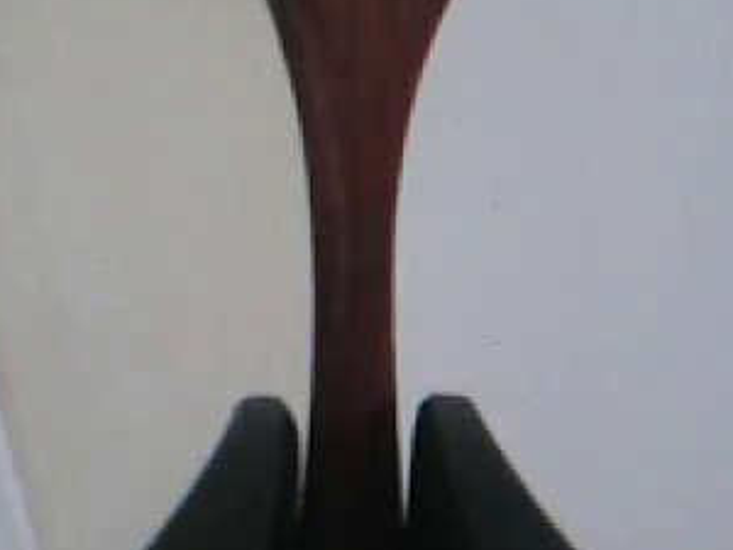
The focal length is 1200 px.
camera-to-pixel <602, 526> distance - 66.0 cm
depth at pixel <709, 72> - 53.6 cm
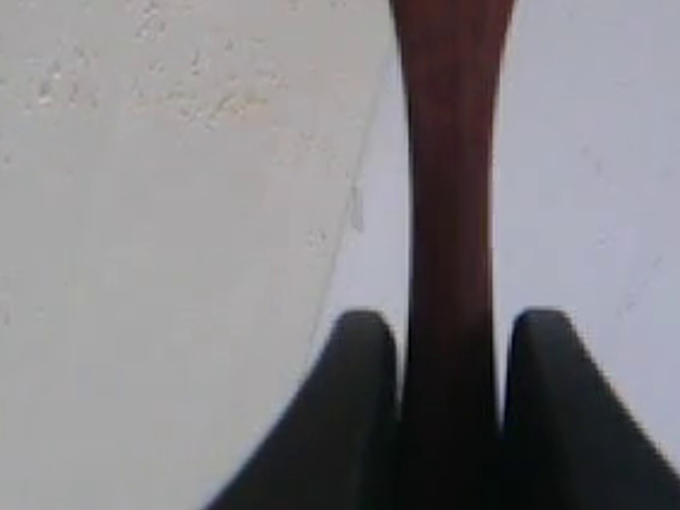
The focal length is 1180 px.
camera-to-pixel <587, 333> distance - 53.6 cm
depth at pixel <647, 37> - 48.4 cm
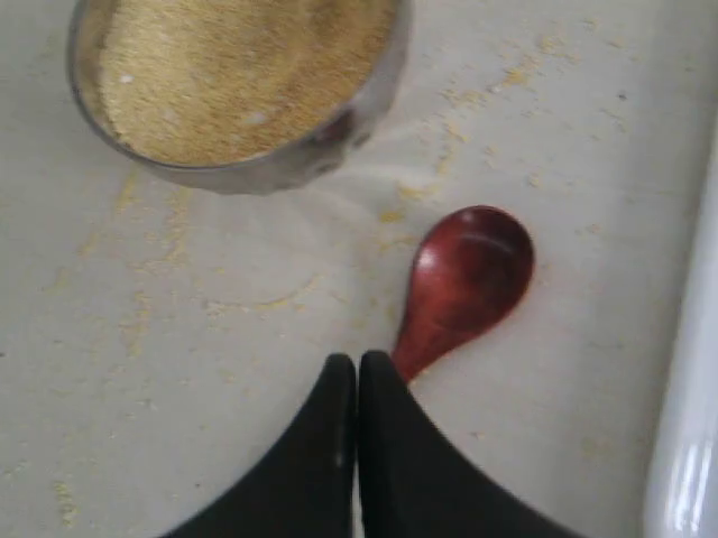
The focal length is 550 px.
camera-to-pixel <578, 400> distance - 19.8 cm
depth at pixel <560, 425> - 19.7 cm
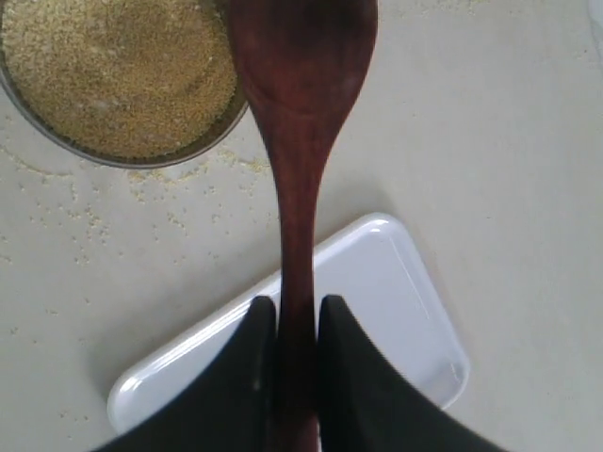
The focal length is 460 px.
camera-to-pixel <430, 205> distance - 40.0 cm
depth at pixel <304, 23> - 11.0 cm
